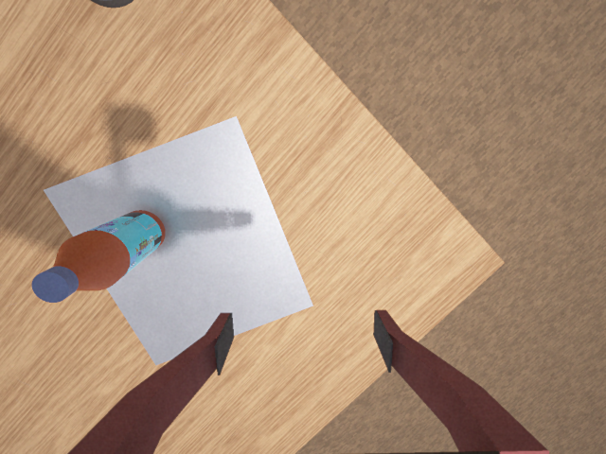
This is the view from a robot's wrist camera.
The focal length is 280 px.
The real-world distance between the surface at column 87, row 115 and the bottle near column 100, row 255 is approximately two hundred sixteen millimetres.
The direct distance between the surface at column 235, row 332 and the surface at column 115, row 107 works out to three hundred eighty-three millimetres.
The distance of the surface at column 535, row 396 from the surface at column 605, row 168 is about one thousand three hundred forty-five millimetres.
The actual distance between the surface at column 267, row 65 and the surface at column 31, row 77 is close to three hundred one millimetres.
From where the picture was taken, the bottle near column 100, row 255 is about two hundred eighty-eight millimetres away.
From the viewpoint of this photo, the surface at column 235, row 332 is four hundred eighty-four millimetres away.
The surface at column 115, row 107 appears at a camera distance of three hundred seventy-eight millimetres.
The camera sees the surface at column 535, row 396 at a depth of one thousand six hundred ninety-two millimetres.
